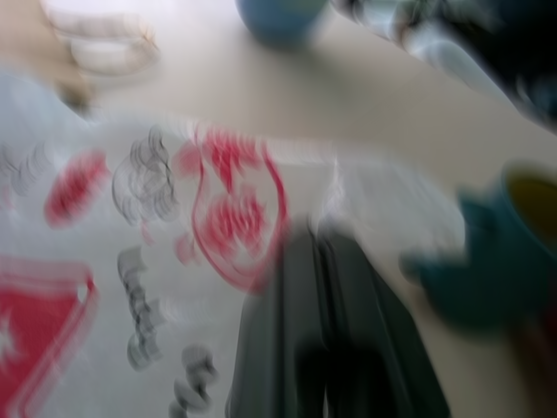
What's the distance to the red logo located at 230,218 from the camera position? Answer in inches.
5.4 inches

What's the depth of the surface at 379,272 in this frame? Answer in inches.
2.9 inches

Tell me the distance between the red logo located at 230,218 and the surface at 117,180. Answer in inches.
2.5 inches

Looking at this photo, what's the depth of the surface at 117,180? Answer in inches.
6.3 inches

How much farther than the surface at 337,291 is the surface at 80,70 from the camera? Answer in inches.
8.7 inches

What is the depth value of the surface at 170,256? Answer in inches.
5.4 inches

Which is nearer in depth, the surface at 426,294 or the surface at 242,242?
the surface at 242,242

